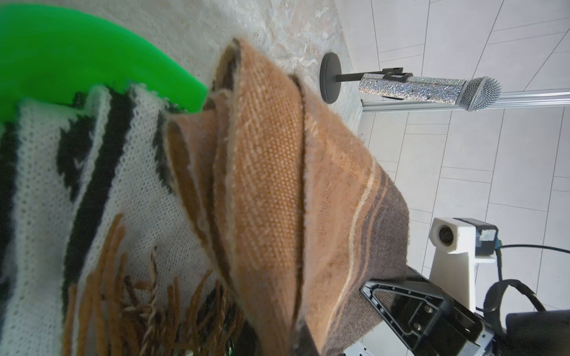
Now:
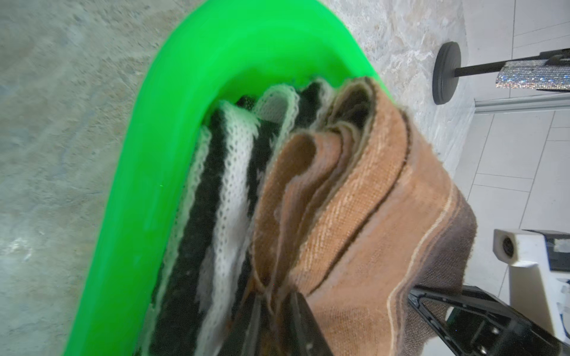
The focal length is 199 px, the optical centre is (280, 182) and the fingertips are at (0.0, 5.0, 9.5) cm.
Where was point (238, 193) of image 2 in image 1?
[45, 180]
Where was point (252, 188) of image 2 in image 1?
[70, 175]
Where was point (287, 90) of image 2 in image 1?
[101, 90]
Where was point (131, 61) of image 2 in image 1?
out of view
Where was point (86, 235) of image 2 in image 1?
out of view
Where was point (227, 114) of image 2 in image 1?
[22, 110]
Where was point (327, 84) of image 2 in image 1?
[140, 88]
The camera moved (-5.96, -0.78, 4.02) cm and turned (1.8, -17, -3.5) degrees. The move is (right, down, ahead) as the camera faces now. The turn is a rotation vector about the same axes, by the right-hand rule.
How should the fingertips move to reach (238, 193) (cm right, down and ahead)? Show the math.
Match in image 1: (45, 180)
Lens distortion: small
With the camera's turn undone = (45, 180) rotated by (-1.8, 17, 3.5) degrees = (152, 177)
Shift in x = 152 - 238 = -86 px
Pixels from centre = 152 - 280 = -128 px
Depth = (focal length × move right - pixels from centre × move ahead) / shift = (199 × (-5.96) - (-128) × 4.02) / (-86) = (-1186.04 - (-514.56)) / (-86) = -671.48 / (-86) = 7.8 cm
Right of the camera = (x - centre x) × depth / focal length = (238 - 280) × 7.8 / 199 = -1.6 cm
Down from the camera = (y - centre y) × depth / focal length = (193 - 182) × 7.8 / 199 = 0.4 cm
From the fingertips = (right, down, depth) - fingertips = (-1.6, 0.4, 7.8) - (0.0, 5.0, 9.5) = (-1.6, -4.6, -1.7) cm
If I closed now, would that point be between the fingertips? no
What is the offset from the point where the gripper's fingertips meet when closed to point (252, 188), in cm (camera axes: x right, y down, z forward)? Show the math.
Match in image 1: (70, 175)
Lens distortion: small
With the camera's turn undone = (70, 175) rotated by (-1.8, 17, 3.5) degrees = (168, 174)
Shift in x = 168 - 252 = -84 px
Pixels from centre = 168 - 280 = -112 px
Depth = (focal length × move right - pixels from centre × move ahead) / shift = (199 × (-5.96) - (-112) × 4.02) / (-84) = (-1186.04 - (-450.24)) / (-84) = -735.8 / (-84) = 8.8 cm
Right of the camera = (x - centre x) × depth / focal length = (252 - 280) × 8.8 / 199 = -1.2 cm
Down from the camera = (y - centre y) × depth / focal length = (188 - 182) × 8.8 / 199 = 0.3 cm
From the fingertips = (right, down, depth) - fingertips = (-1.2, 0.3, 8.8) - (0.0, 5.0, 9.5) = (-1.2, -4.7, -0.7) cm
If I closed now, would that point be between the fingertips? no
